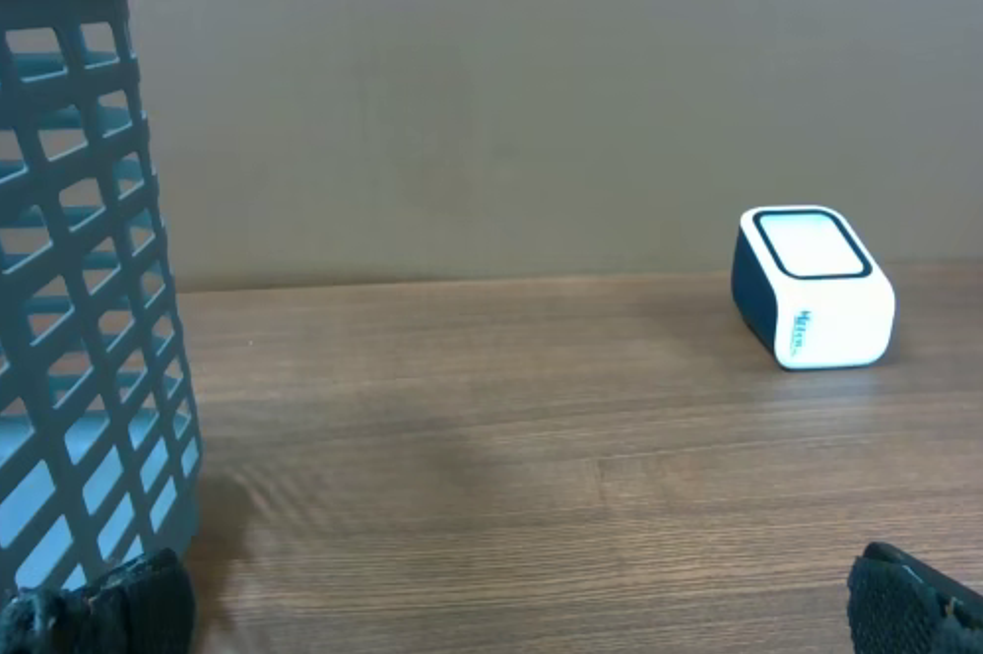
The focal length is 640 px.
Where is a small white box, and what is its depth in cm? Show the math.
Position in the image: (812, 294)
Edge pixels: (733, 290), (889, 283)
Size in the image = √((889 - 733)² + (290 - 283)²) = 156 px
Physical size ≈ 11.5 cm
Depth = focal length × physical size / size in the image = 640 × 11.5 / 156 = 47.2 cm
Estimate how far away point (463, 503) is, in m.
0.356
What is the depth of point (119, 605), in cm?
7.8
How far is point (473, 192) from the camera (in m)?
0.592
